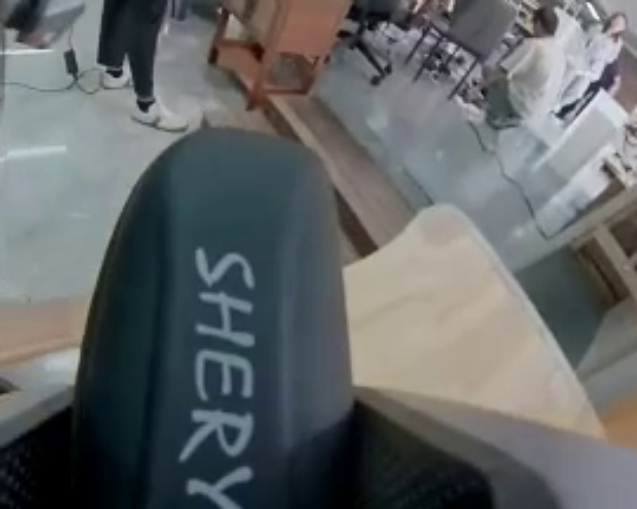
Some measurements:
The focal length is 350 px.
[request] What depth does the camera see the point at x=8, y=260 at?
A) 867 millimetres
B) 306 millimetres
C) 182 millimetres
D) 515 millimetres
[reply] A)
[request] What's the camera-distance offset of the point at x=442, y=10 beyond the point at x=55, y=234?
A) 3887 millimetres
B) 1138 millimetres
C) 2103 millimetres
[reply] B)
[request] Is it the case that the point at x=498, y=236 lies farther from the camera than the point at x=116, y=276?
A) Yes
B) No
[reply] A)
